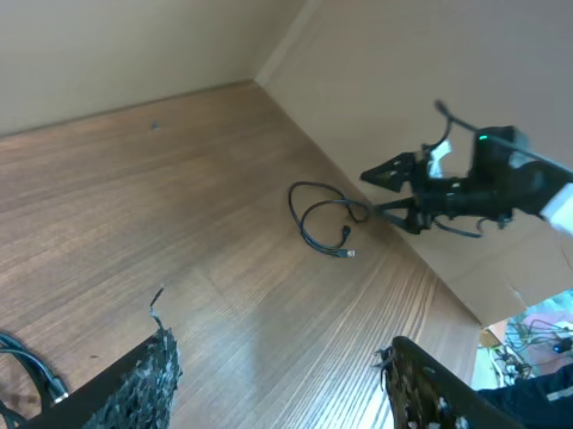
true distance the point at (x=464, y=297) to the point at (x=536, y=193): 0.476 metres
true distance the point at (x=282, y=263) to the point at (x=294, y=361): 0.160 metres
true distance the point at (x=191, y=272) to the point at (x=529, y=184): 0.451 metres
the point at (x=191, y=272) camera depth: 0.538 metres
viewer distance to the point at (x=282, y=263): 0.643 metres
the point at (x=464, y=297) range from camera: 0.877 metres
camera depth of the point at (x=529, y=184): 0.471 metres
